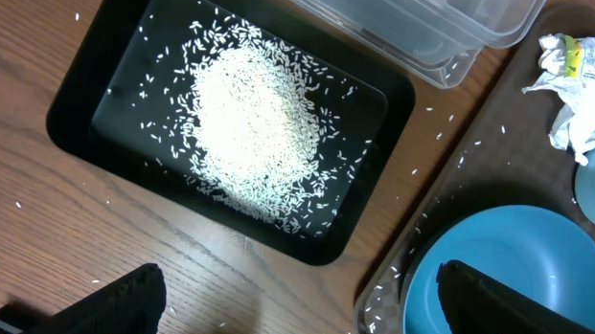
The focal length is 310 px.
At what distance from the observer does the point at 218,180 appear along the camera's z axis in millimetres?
299

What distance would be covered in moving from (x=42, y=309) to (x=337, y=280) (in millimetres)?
286

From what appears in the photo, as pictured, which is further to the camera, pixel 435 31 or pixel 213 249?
pixel 213 249

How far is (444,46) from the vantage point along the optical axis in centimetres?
27.2

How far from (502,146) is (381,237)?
0.156 meters

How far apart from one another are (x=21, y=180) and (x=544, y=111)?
0.520 m

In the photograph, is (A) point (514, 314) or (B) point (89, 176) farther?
(B) point (89, 176)

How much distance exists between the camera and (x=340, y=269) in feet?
1.027

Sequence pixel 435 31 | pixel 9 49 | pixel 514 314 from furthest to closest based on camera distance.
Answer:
pixel 9 49 → pixel 435 31 → pixel 514 314

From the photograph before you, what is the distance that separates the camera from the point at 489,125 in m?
0.315

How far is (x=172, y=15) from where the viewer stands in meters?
0.290

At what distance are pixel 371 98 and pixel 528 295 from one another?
0.867 feet

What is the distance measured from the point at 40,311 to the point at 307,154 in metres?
0.296

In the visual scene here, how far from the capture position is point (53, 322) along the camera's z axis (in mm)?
61

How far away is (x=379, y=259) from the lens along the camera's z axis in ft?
1.033

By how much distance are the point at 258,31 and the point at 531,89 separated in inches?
10.94

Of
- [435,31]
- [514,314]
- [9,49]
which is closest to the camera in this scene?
[514,314]

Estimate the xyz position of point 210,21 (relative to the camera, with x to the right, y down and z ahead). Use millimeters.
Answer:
(-82, -137, 293)

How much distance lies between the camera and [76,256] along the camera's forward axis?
0.295 metres

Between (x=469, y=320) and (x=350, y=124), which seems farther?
(x=350, y=124)

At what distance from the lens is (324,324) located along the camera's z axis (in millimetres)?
314

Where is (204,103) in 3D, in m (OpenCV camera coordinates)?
(-0.088, -0.060, 0.295)

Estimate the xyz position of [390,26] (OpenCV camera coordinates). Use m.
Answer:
(0.084, -0.127, 0.280)
